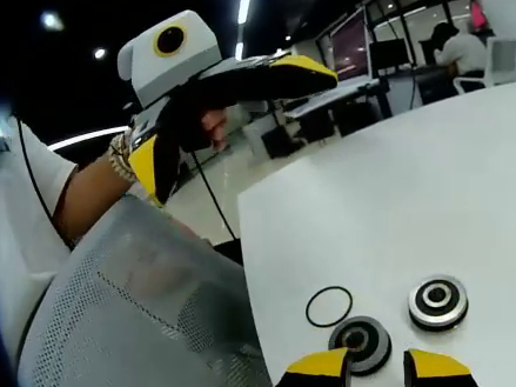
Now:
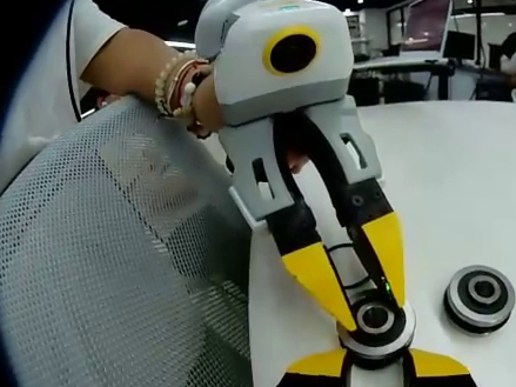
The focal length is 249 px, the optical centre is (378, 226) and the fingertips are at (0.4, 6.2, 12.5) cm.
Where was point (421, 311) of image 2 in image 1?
[393, 325]
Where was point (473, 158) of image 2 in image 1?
[417, 171]
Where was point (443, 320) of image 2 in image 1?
[413, 327]
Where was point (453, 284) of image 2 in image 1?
[411, 298]
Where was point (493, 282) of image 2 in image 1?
[443, 287]
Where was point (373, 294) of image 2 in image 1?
[350, 322]
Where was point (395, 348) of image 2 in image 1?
[377, 359]
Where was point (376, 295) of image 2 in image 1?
[353, 323]
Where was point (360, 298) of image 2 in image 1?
[342, 327]
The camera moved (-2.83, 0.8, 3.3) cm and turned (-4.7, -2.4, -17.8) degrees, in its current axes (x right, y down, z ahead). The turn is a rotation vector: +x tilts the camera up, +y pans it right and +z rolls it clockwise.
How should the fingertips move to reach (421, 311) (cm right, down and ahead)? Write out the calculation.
Match in image 1: (393, 325)
Lens distortion: small
With the camera's turn undone = (393, 325) rotated by (4.7, 2.4, 17.8) degrees = (376, 304)
Parallax in x = 376 - 421 = -45 px
Pixels from centre = 376 - 378 = -2 px
Depth = (focal length × move right - pixels from centre × move ahead) / parallax = (249 × (-2.83) - (-2) × 3.3) / (-45) = (-704.67 - (-6.6)) / (-45) = -698.07 / (-45) = 15.5 cm
Right of the camera ≈ 2.8 cm
Down from the camera ≈ 5.5 cm
Offset = (right, down, depth) - fingertips = (2.8, 5.5, 15.5) - (0.4, 6.2, 12.5) = (2.4, -0.7, 3.0) cm
If I closed now, would that point be between the fingertips? no
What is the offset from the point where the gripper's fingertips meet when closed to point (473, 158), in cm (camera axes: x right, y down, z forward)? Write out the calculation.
Match in image 1: (417, 171)
Lens distortion: too large to triangulate
Estimated depth ≈ 30.9 cm
Right of the camera ≈ 12.7 cm
Down from the camera ≈ -9.2 cm
Offset = (right, down, depth) - fingertips = (12.7, -9.2, 30.9) - (0.4, 6.2, 12.5) = (12.3, -15.4, 18.4) cm
If I closed now, would that point be between the fingertips? no
